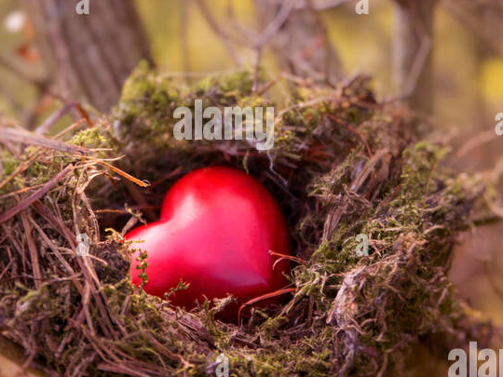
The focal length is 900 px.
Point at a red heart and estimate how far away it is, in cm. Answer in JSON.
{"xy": [213, 241], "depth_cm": 20.2}
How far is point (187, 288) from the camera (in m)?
0.203
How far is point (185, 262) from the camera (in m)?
0.204
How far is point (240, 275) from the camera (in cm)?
20.4
